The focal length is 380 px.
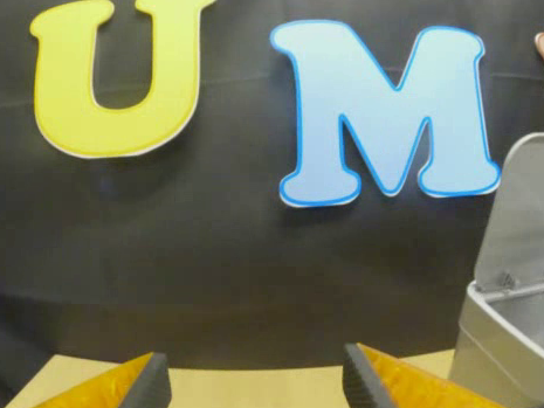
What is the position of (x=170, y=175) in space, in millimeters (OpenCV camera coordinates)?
(-162, -51, 580)

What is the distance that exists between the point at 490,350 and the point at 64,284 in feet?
2.212

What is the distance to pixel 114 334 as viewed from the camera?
61.9 cm

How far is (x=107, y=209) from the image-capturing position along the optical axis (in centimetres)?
58.7

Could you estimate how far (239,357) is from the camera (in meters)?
0.622

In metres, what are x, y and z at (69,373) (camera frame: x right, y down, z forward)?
(-0.391, 0.385, 0.589)

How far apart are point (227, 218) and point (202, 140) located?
5.67 inches

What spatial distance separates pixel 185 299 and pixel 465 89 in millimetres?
630

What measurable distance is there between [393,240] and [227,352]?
1.193ft

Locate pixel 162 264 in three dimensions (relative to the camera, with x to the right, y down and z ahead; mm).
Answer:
(-182, 116, 597)

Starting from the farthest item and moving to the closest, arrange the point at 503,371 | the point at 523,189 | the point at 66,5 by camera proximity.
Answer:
the point at 66,5 > the point at 523,189 > the point at 503,371

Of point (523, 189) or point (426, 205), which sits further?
point (426, 205)

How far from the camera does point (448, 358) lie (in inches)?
24.66

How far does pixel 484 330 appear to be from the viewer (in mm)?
316

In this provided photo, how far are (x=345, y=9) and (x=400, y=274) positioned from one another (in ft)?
1.699

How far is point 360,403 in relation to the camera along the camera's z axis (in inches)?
4.38

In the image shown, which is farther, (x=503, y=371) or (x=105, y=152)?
(x=105, y=152)

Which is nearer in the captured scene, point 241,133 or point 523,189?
point 523,189

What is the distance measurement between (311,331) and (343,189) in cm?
28.1

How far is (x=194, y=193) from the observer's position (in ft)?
1.911

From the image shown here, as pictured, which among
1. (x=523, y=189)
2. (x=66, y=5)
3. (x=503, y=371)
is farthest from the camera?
(x=66, y=5)

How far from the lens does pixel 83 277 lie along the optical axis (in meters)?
0.603

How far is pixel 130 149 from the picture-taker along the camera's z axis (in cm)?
56.4
